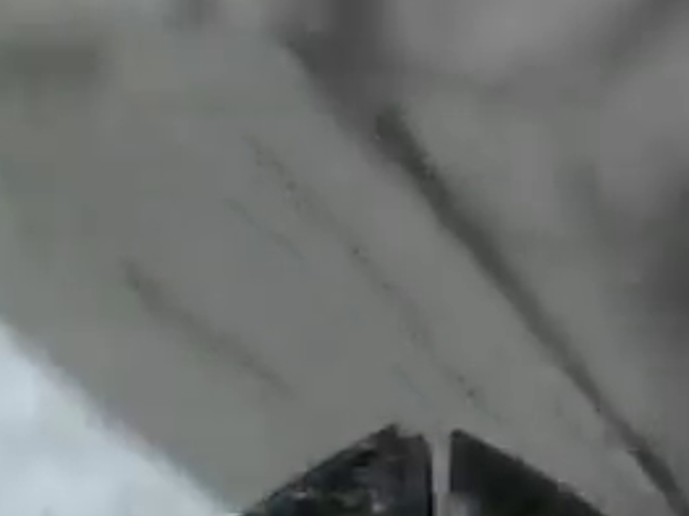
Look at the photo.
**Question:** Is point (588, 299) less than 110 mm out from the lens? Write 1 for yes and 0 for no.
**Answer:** 0

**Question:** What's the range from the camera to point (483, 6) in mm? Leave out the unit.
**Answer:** 159

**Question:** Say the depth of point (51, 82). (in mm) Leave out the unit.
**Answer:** 164

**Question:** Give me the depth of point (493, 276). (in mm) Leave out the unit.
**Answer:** 168

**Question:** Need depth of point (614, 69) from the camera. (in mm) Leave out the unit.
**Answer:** 160

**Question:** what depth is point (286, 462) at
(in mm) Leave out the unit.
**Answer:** 178

